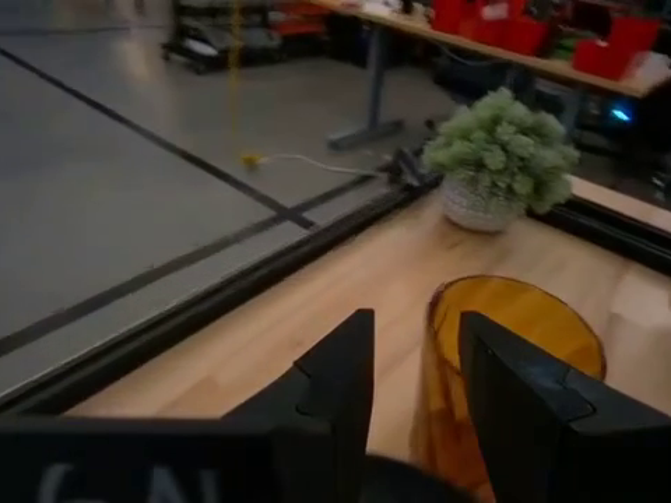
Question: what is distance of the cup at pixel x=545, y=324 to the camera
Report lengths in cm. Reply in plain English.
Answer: The camera is separated from the cup at pixel x=545, y=324 by 23.1 centimetres.

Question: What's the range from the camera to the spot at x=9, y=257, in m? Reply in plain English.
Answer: The z-distance from the camera to the spot at x=9, y=257 is 1.772 metres.

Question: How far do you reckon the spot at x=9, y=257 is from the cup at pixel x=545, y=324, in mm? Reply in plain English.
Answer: The real-world distance between the spot at x=9, y=257 and the cup at pixel x=545, y=324 is approximately 2017 millimetres.

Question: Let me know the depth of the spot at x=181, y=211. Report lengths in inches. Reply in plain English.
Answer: The distance between the lens and the spot at x=181, y=211 is 83.8 inches.

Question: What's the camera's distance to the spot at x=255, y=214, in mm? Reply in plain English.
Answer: In this image, the depth of the spot at x=255, y=214 is roughly 2163 millimetres.

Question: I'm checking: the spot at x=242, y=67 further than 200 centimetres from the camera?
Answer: Yes.

